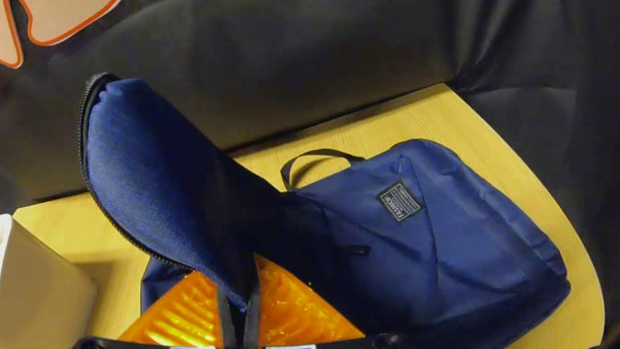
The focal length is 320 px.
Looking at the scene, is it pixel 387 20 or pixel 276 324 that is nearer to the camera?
pixel 276 324

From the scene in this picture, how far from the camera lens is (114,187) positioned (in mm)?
102

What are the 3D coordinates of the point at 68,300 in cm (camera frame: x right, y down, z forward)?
(-31.1, 22.0, 30.9)

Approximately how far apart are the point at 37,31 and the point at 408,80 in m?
0.555

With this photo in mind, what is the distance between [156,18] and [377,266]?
1.257 ft

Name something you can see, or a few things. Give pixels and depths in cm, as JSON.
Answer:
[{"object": "navy fabric schoolbag", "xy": [445, 245], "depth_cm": 28.4}, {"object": "white plastic bookshelf", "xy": [21, 295], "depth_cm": 22.4}, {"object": "pale yellow wooden desk", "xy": [465, 127], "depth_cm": 45.1}]

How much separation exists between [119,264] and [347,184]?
376 mm

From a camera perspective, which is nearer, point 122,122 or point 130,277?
point 122,122

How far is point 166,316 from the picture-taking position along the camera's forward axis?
0.088 meters

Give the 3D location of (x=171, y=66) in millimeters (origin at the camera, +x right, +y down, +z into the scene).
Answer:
(-172, -153, 344)

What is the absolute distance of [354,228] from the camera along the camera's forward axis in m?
0.310

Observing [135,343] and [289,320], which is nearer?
[135,343]

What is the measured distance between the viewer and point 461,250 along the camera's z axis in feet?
0.908

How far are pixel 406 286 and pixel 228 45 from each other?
360 millimetres

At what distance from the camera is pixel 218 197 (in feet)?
0.465

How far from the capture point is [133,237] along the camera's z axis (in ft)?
0.355

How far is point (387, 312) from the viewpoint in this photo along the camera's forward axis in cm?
25.4

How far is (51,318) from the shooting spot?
0.260 metres
